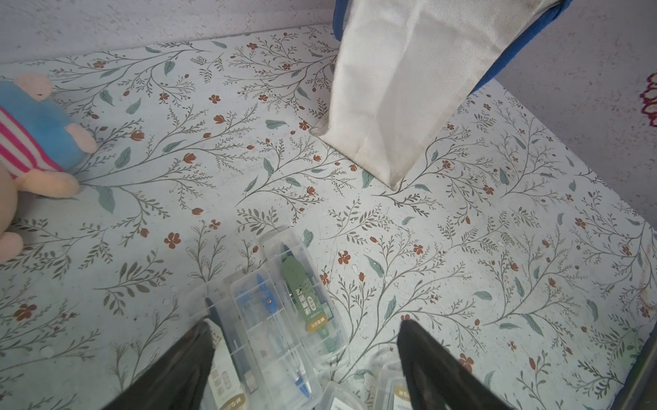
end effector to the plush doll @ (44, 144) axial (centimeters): 16
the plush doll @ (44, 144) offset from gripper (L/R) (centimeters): 25 to the left
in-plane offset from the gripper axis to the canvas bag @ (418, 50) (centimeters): 10 to the right; 11 up
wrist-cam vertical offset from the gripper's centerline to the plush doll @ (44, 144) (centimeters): 4 up
